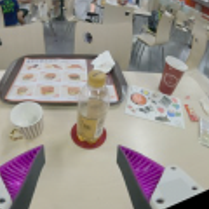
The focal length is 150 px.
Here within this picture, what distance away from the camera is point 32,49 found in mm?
707

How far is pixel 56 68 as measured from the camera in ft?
1.804

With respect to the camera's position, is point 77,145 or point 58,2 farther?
point 58,2

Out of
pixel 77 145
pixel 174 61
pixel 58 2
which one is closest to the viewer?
pixel 77 145

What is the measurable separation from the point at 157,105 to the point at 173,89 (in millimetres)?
102

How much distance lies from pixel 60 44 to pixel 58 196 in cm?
271.8

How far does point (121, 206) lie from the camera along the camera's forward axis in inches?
10.22

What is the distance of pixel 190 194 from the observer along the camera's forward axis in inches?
2.60

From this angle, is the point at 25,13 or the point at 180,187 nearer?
the point at 180,187

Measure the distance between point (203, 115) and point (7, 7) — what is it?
250.0cm

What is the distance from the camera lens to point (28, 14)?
246.6 cm

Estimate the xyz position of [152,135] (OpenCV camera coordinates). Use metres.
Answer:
(0.136, 0.086, 0.407)

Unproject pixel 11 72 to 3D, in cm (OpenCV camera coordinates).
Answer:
(-33.6, -11.4, 47.0)

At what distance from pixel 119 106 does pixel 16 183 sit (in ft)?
1.320

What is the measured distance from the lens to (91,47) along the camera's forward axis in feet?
2.519

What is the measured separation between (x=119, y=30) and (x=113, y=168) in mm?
719

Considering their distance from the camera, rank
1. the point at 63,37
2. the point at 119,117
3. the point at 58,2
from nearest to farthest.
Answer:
the point at 119,117 < the point at 63,37 < the point at 58,2

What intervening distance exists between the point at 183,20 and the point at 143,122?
519.5 centimetres

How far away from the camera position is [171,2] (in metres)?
5.328

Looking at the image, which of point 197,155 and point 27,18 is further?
point 27,18

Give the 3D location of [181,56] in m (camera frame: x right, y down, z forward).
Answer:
(1.877, -1.068, 3.136)

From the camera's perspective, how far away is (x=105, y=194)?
0.906 feet

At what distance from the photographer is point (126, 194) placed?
281 mm
